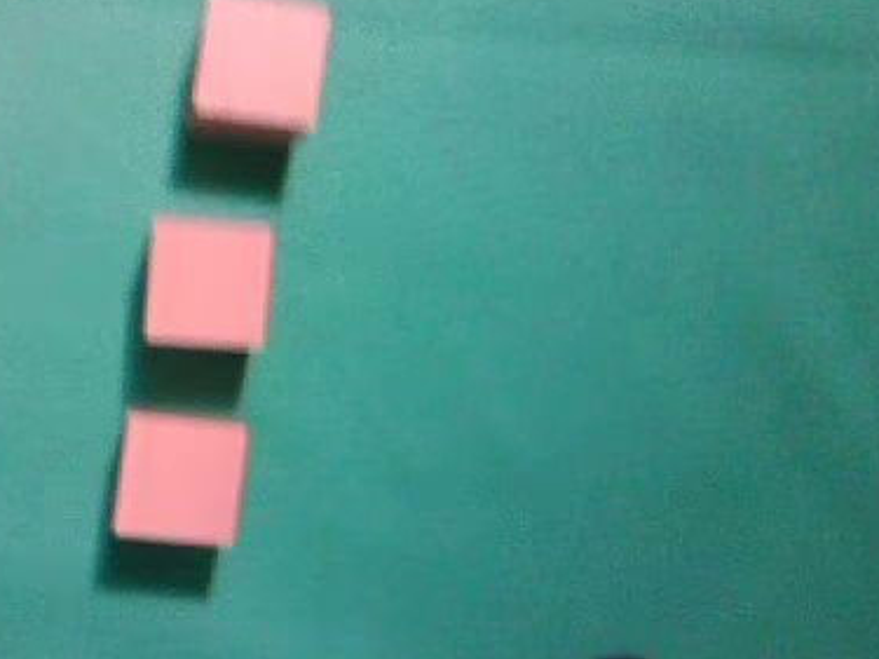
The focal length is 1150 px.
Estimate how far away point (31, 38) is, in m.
0.298
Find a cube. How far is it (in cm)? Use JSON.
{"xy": [184, 467], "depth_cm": 28.4}
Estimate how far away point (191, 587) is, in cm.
31.1
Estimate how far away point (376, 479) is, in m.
0.319
